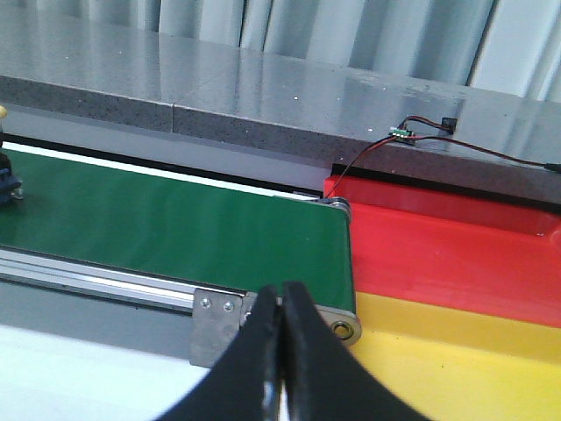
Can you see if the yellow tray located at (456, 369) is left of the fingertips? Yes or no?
no

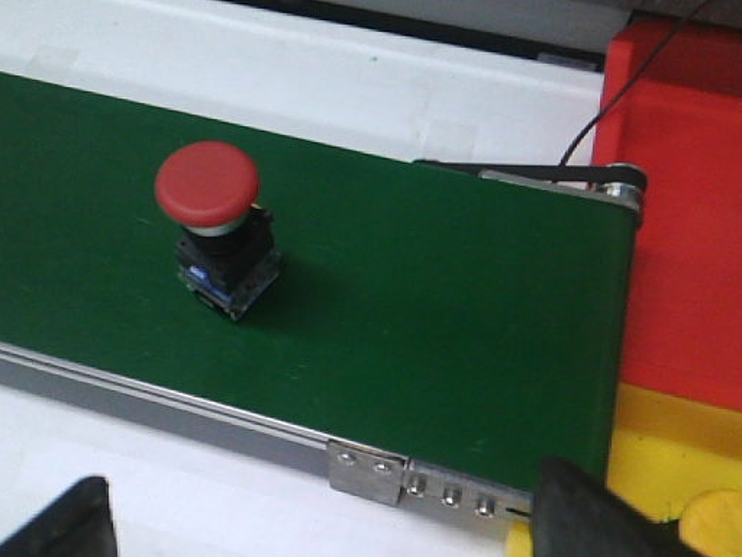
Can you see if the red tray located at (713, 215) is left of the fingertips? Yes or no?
no

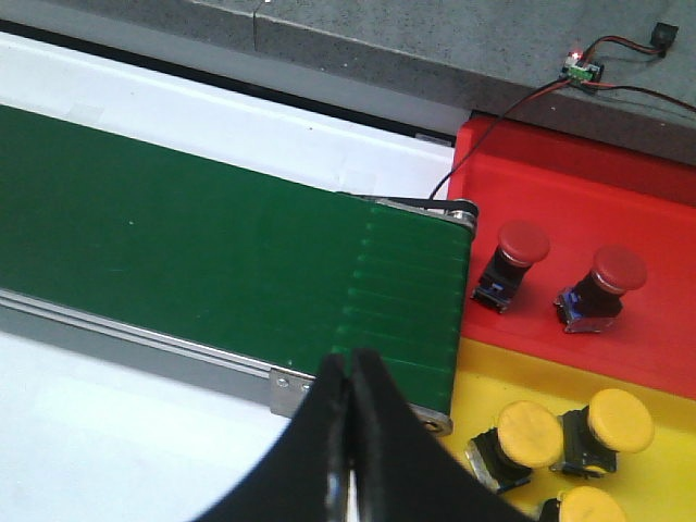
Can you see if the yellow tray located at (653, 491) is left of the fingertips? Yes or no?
no

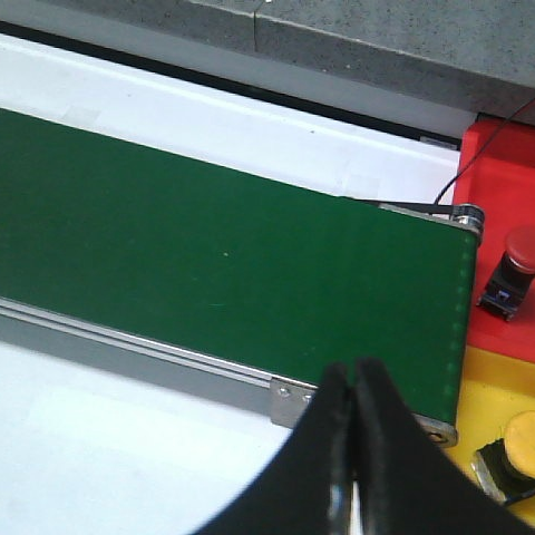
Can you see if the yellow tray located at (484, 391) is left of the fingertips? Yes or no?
no

